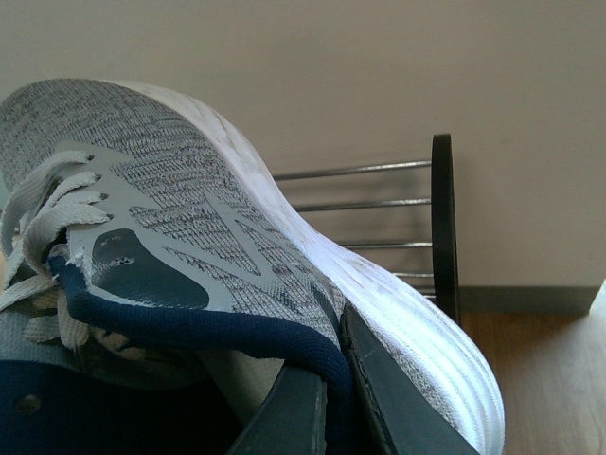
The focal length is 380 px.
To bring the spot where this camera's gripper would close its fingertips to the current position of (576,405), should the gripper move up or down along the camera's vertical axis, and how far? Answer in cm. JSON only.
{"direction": "down", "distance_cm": 29.2}

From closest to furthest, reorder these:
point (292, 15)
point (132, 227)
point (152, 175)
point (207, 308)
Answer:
1. point (207, 308)
2. point (132, 227)
3. point (152, 175)
4. point (292, 15)

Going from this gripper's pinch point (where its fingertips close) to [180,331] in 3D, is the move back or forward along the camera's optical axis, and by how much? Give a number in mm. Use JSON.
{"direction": "back", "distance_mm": 32}

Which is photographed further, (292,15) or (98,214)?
(292,15)

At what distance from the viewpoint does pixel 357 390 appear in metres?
0.071

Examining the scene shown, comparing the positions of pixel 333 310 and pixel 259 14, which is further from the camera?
pixel 259 14

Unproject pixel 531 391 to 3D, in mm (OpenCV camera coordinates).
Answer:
(438, 305, 716)

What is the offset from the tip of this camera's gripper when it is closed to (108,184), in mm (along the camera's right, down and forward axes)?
(-68, -37, 16)

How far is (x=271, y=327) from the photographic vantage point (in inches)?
2.78

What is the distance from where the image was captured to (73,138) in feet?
0.473

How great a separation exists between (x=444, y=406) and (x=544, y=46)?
1.334 ft

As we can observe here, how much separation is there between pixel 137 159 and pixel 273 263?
7.2 centimetres

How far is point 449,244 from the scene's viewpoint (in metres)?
0.365

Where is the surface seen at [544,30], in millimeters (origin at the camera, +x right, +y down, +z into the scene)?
(234, -194, 361)

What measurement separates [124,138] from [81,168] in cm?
2.0

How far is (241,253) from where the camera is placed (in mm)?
91

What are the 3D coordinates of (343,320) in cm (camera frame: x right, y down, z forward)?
(0.9, 2.0, 8.4)

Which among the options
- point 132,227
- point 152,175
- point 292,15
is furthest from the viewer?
point 292,15

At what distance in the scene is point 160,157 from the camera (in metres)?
0.133

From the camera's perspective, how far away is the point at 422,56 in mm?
397

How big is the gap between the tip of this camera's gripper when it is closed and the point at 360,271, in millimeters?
43

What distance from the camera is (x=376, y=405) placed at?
0.064 meters

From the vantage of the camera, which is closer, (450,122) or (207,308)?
(207,308)

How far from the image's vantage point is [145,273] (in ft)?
0.262

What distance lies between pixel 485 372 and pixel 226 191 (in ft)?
0.347

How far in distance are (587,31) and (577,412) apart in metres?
0.643
